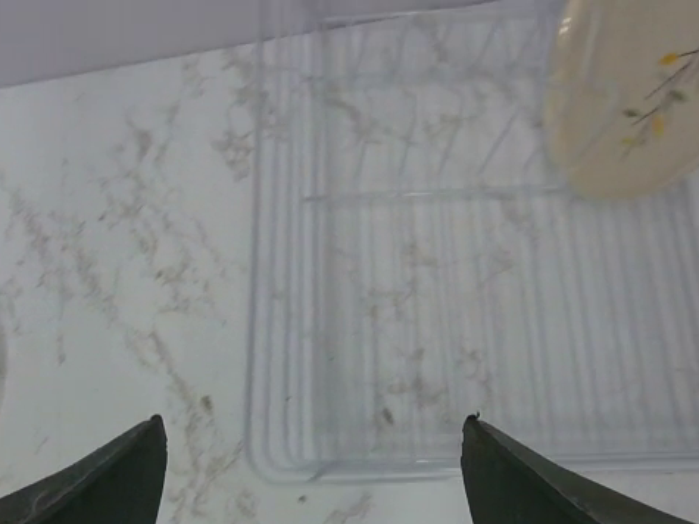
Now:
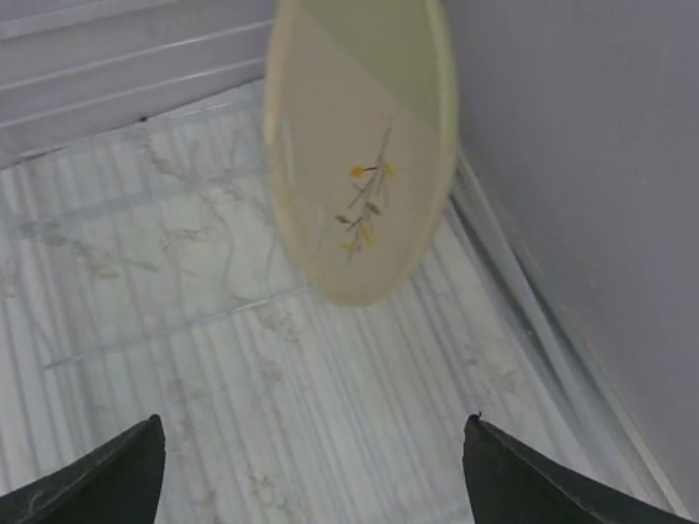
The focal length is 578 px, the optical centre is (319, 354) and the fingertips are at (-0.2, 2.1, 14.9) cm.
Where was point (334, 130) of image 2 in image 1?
[654, 16]
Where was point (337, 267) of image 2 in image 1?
[607, 165]
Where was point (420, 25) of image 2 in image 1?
out of view
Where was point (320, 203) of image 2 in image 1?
[608, 97]
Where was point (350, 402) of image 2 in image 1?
[574, 307]
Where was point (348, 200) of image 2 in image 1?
[646, 91]
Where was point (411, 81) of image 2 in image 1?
out of view
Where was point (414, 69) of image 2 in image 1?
out of view
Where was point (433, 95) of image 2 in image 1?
out of view
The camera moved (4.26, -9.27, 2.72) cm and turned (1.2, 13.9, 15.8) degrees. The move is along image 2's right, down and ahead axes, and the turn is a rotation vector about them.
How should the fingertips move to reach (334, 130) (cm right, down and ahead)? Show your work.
Match in image 1: (654, 16)
Lens distortion: small
Without the rotation = (654, 16) rotated by (-1.2, -13.9, -15.8) degrees = (396, 6)
Shift in y = 6 - 130 = -124 px
Pixels from centre = 6 - 354 = -348 px
Depth = (focal length · move down - pixels from centre · move ahead) / shift = (578 · (-9.27) - (-348) · 2.72) / (-124) = (-5358.06 - (-946.56)) / (-124) = -4411.5 / (-124) = 35.6 cm
Right of the camera = (x - centre x) · depth / focal length = (334 - 319) · 35.6 / 578 = 0.9 cm
Down from the camera = (y - centre y) · depth / focal length = (130 - 354) · 35.6 / 578 = -13.8 cm
From the fingertips = (right, down, depth) - fingertips = (0.9, -13.8, 35.6) - (-0.2, 2.1, 14.9) = (1.1, -15.9, 20.7) cm
Is that point where the fingertips would close? no
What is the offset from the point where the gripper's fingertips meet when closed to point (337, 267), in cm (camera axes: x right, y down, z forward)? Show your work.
Match in image 1: (607, 165)
Lens distortion: small
Without the rotation = (607, 165) rotated by (-1.2, -13.9, -15.8) degrees = (394, 144)
Shift in y = 144 - 267 = -123 px
Pixels from centre = 144 - 354 = -210 px
Depth = (focal length · move down - pixels from centre · move ahead) / shift = (578 · (-9.27) - (-210) · 2.72) / (-123) = (-5358.06 - (-571.2)) / (-123) = -4786.86 / (-123) = 38.9 cm
Right of the camera = (x - centre x) · depth / focal length = (337 - 319) · 38.9 / 578 = 1.2 cm
Down from the camera = (y - centre y) · depth / focal length = (267 - 354) · 38.9 / 578 = -5.9 cm
From the fingertips = (right, down, depth) - fingertips = (1.2, -5.9, 38.9) - (-0.2, 2.1, 14.9) = (1.4, -8.0, 24.0) cm
Is that point where the fingertips would close? no
